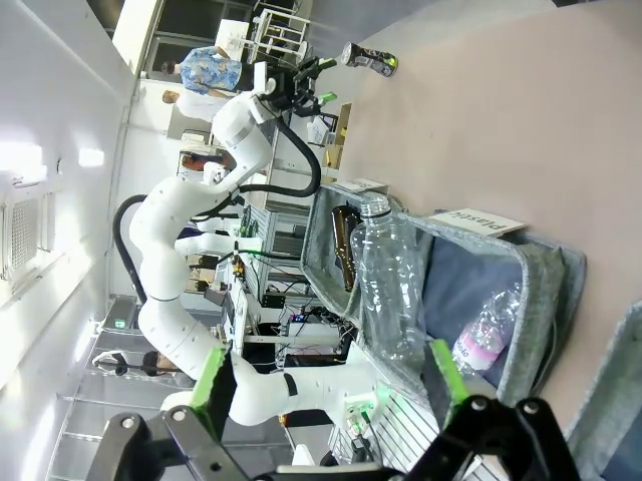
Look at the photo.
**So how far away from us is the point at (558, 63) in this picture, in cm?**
The point at (558, 63) sits 33.8 cm from the camera.

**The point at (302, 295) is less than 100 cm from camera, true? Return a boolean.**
False

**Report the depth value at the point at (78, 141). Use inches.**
In this image, the depth of the point at (78, 141) is roughly 119.4 in.

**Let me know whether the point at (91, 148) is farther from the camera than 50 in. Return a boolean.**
True

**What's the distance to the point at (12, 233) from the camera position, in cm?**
The point at (12, 233) appears at a camera distance of 190.3 cm.

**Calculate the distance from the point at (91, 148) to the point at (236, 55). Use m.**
The point at (91, 148) and the point at (236, 55) are 2.237 m apart.

